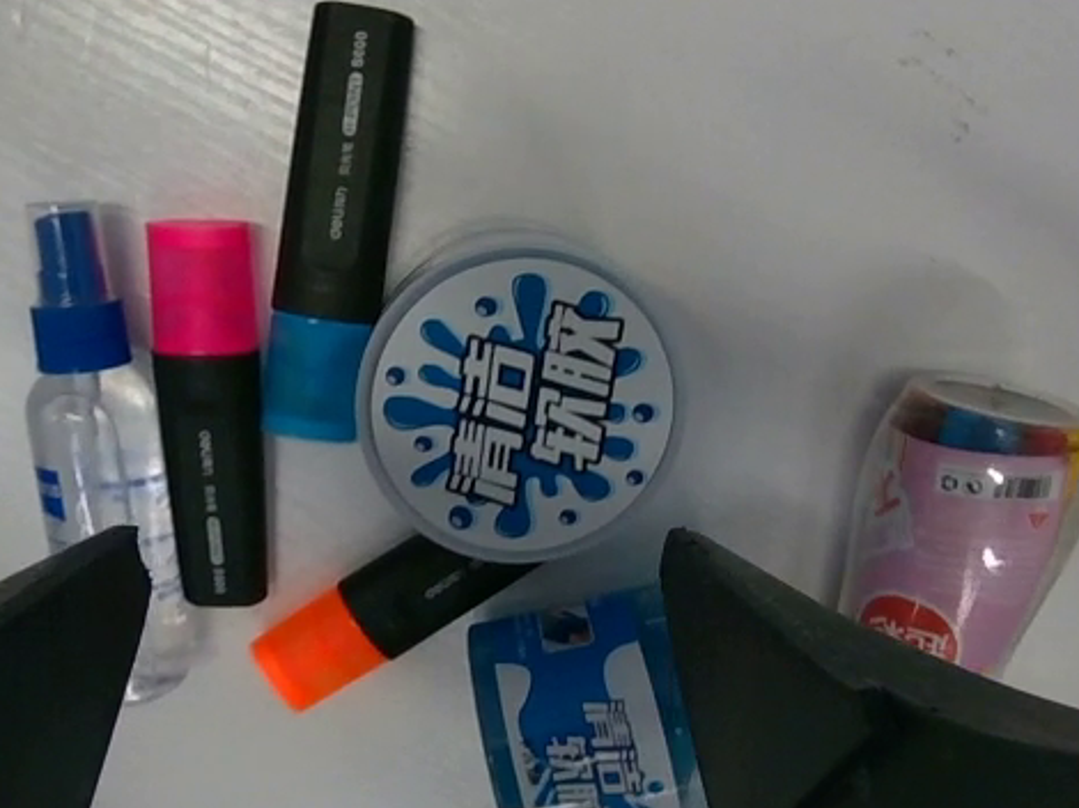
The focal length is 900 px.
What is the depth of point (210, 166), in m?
0.227
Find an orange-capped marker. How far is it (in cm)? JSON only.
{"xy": [418, 586], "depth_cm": 24.5}
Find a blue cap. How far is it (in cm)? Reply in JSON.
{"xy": [315, 352], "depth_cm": 22.6}
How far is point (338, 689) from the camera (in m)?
0.270
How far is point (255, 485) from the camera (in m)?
0.242
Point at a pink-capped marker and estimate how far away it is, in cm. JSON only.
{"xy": [203, 288], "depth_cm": 22.2}
